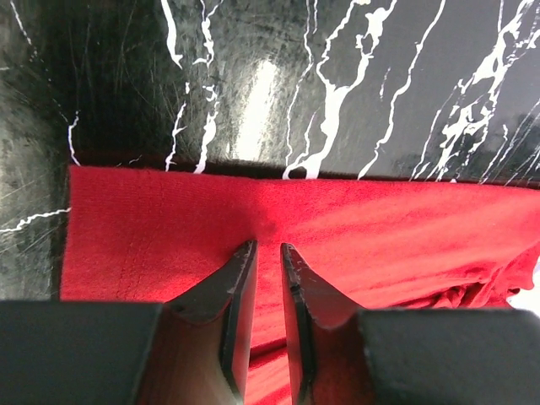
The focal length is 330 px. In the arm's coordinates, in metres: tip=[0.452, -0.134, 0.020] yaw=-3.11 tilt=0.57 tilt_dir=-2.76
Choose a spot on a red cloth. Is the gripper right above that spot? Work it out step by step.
Red cloth: at (415, 245)
Spot straight below the gripper: (263, 244)
Offset right in the picture ~ 0.121 m
Offset up in the picture ~ -0.058 m
Picture right, in the arm's axes = (cos(yaw), sin(yaw)) = (cos(-3.11), sin(-3.11)) = (-1.000, -0.032)
Picture up, in the arm's axes = (-sin(yaw), cos(yaw)) = (0.032, -1.000)
Move = offset right * picture right + offset up * picture up = 0.121 * (-1.000, -0.032) + (-0.058) * (0.032, -1.000) = (-0.123, 0.054) m
Target = tip + move = (0.452, -0.134) + (-0.123, 0.054) = (0.329, -0.080) m
Length of the move = sqrt((-0.123)**2 + 0.054**2) = 0.134 m
Lined up (within 0.02 m)? 0.134 >= 0.02, so no
